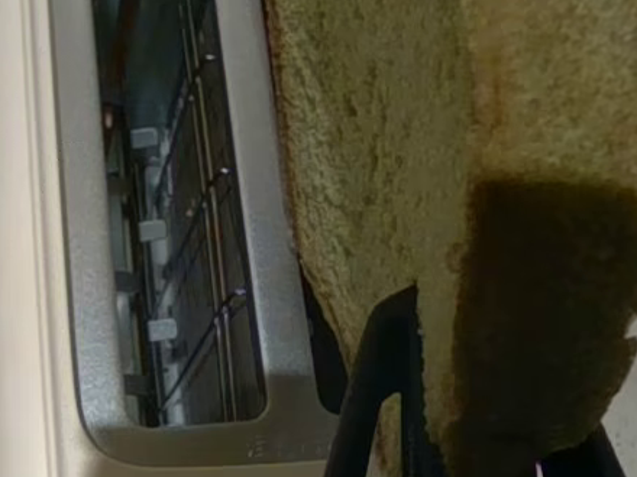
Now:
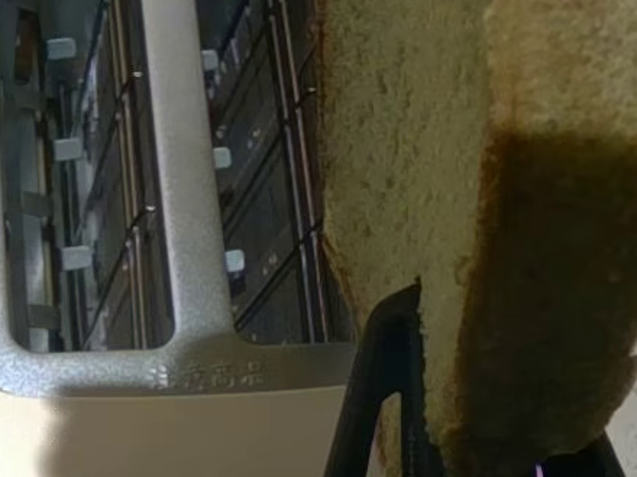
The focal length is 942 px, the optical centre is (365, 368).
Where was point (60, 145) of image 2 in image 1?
[144, 227]
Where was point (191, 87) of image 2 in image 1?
[278, 182]
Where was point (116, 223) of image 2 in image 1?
[199, 300]
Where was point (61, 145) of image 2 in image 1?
[145, 227]
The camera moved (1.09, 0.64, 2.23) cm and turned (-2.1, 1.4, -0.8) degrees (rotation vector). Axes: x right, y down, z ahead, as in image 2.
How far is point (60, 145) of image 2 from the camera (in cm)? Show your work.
Same point in image 1: (144, 227)
Lens distortion: small
With the camera's turn undone = (144, 227) rotated by (2.1, -1.4, 0.8) degrees = (120, 187)
Shift in x = 120 - 60 = 60 px
Pixels from centre = 120 - 365 = -245 px
Depth = (focal length * move right - pixels from centre * move ahead) / shift = (942 * 1.09 - (-245) * 2.23) / 60 = (1026.78 - (-546.35)) / 60 = 1573.13 / 60 = 26.2 cm
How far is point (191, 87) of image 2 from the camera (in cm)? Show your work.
Same point in image 1: (278, 182)
Lens distortion: small
With the camera's turn undone = (278, 182) rotated by (2.1, -1.4, 0.8) degrees = (257, 144)
Shift in x = 257 - 191 = 66 px
Pixels from centre = 257 - 365 = -108 px
Depth = (focal length * move right - pixels from centre * move ahead) / shift = (942 * 1.09 - (-108) * 2.23) / 66 = (1026.78 - (-240.84)) / 66 = 1267.62 / 66 = 19.2 cm
